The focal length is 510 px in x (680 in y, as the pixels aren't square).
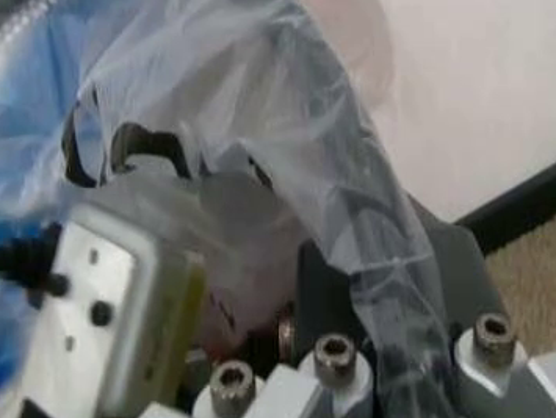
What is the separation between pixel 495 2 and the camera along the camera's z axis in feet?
1.352

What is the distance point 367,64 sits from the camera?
437mm

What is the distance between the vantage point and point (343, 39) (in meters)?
0.424

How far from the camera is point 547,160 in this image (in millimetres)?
491

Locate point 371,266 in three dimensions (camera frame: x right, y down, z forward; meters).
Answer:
(0.019, 0.009, 0.102)

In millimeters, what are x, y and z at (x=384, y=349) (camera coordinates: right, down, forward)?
(21, 20, 97)

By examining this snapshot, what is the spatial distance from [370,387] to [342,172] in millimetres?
34

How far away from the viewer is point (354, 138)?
10.8 centimetres

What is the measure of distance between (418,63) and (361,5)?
6.8 cm

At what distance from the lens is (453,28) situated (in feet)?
1.387

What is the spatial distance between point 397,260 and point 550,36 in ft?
1.339

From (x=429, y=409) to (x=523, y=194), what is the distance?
472mm

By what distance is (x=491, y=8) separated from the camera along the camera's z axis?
0.415 meters

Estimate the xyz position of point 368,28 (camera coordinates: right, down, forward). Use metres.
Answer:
(0.076, -0.112, 0.420)

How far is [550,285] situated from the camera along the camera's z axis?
1.606ft

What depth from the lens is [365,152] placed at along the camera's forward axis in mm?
106
